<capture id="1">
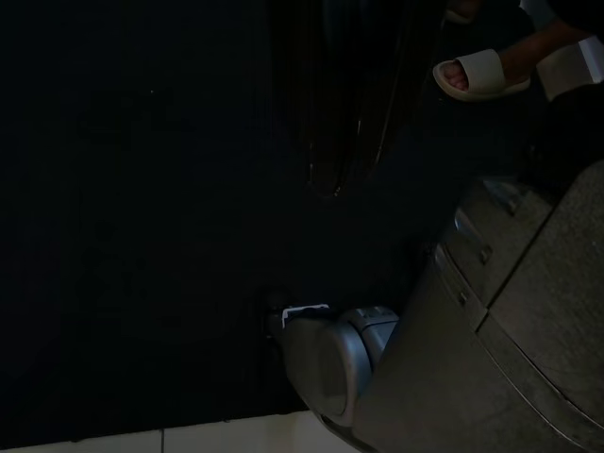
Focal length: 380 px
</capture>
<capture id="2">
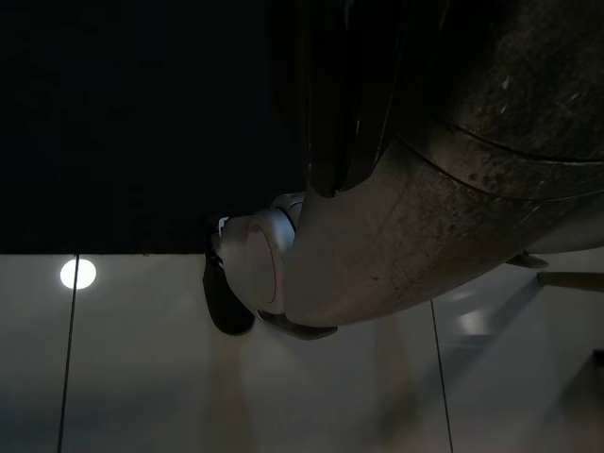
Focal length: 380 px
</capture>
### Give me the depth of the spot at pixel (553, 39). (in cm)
6.5

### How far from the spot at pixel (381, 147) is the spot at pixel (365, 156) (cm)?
0.4

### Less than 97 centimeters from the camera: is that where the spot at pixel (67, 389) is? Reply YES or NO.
YES

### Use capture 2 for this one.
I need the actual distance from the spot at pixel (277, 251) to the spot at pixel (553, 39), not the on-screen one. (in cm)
18.5

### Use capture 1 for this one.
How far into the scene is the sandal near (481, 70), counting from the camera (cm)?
82.1

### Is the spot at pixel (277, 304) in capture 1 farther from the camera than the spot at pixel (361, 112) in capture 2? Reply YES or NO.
YES

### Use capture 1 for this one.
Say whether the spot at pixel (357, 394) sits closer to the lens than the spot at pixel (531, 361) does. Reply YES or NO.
NO

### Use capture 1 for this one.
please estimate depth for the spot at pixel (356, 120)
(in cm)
7.5

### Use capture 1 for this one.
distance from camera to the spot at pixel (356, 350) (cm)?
25.3

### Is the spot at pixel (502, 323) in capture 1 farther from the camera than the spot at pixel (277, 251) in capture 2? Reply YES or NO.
NO

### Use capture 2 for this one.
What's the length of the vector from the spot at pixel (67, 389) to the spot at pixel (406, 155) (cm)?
54.5

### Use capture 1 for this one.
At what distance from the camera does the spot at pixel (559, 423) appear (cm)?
10.1

